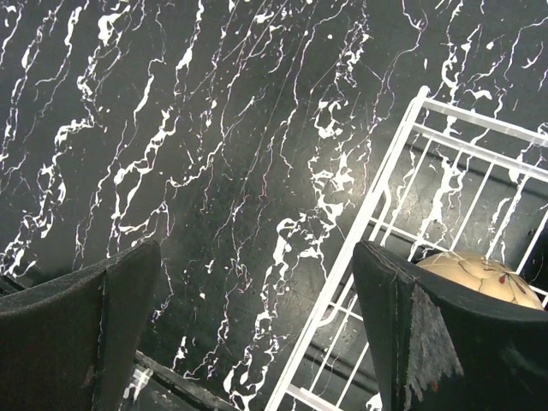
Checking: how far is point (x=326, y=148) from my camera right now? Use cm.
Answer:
Its depth is about 35.3 centimetres.
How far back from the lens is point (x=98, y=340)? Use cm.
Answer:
Approximately 9.5 centimetres.
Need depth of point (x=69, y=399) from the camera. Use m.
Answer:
The depth is 0.082 metres.
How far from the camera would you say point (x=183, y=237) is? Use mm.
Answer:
Looks like 387 millimetres.
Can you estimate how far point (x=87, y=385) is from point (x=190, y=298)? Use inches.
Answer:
That's roughly 11.9 inches.
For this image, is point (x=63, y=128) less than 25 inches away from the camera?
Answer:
Yep.
